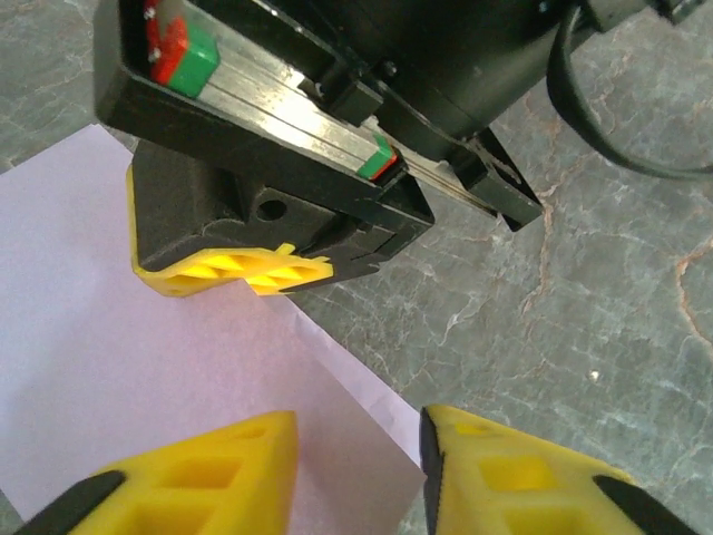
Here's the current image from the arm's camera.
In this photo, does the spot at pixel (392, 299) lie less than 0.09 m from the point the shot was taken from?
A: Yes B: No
B
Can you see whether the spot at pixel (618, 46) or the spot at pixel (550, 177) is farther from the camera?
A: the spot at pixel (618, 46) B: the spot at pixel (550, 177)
A
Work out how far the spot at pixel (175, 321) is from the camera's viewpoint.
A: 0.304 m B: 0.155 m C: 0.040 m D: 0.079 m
B
